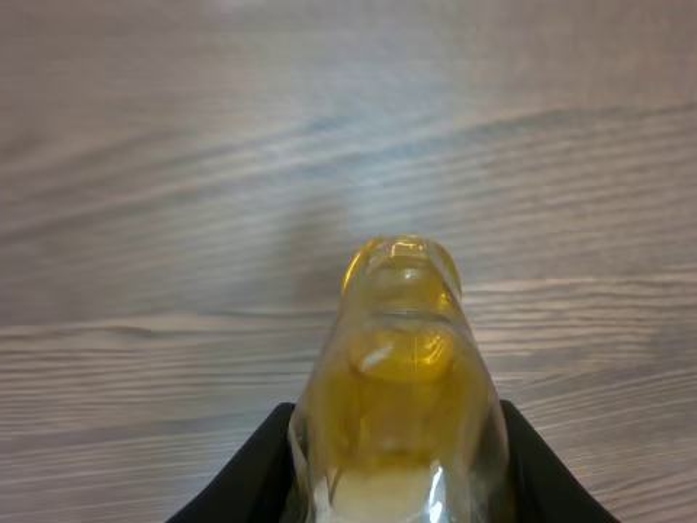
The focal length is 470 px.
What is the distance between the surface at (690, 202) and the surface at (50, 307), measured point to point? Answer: ~0.451 meters
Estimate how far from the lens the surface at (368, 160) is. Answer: ~0.316 meters
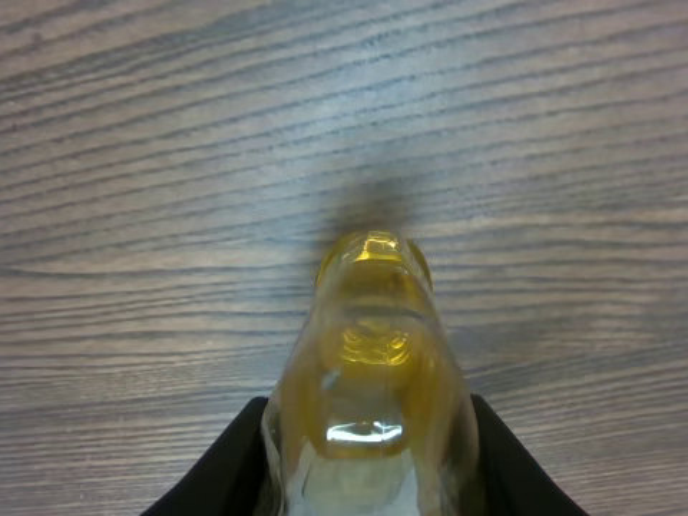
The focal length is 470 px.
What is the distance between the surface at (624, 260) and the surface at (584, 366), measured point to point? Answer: ~0.055 meters
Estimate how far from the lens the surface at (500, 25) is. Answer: ~0.203 meters
